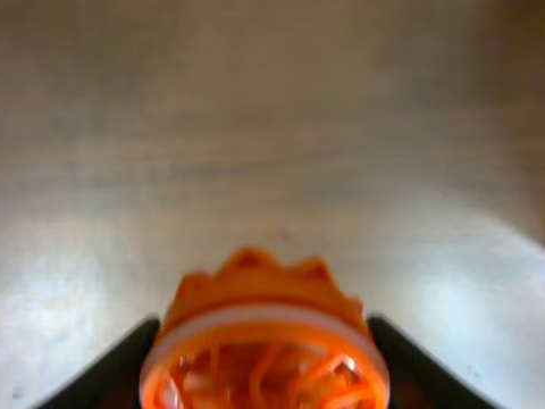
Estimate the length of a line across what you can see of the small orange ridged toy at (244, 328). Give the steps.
True span ≈ 4.6 cm
Endpoints: (161, 328), (367, 328)
Apparent span = 367 - 161 = 206 px
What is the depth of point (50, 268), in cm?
18.2
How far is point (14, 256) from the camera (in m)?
0.18
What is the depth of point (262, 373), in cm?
7.3
